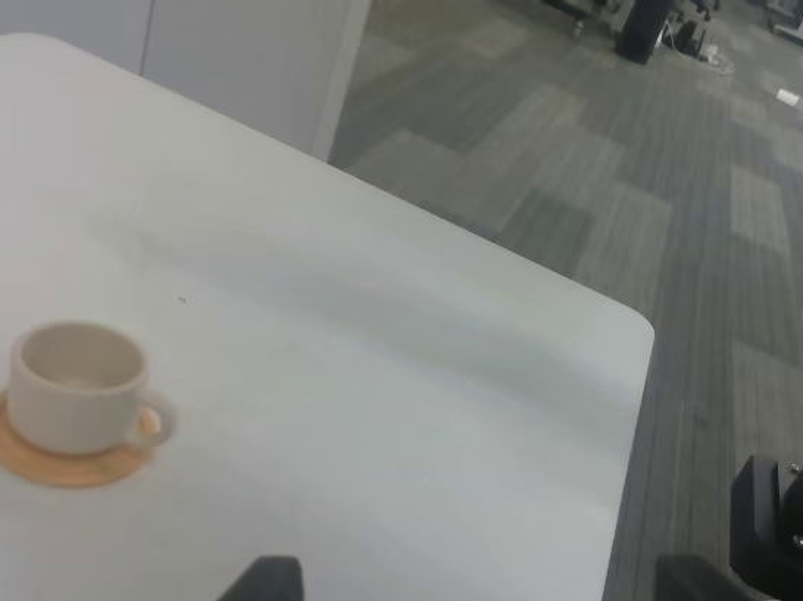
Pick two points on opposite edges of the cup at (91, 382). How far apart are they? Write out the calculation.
Real span ≈ 6.1 cm
Edge pixels: (91, 324), (91, 453)
Span in pixels = 453 - 324 = 129 px
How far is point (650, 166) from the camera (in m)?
3.256
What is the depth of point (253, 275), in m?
0.574
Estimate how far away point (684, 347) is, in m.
2.219
